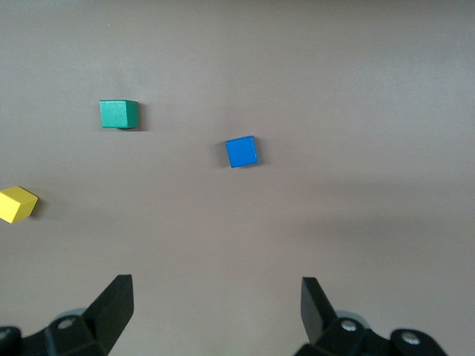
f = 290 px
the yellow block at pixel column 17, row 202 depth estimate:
55.5 cm.
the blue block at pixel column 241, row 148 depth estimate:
51.6 cm.
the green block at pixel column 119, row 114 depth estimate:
50.7 cm.
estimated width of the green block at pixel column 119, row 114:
6.3 cm.
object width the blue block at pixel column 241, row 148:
5.1 cm.
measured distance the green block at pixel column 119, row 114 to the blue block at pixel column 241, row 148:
22.4 cm.
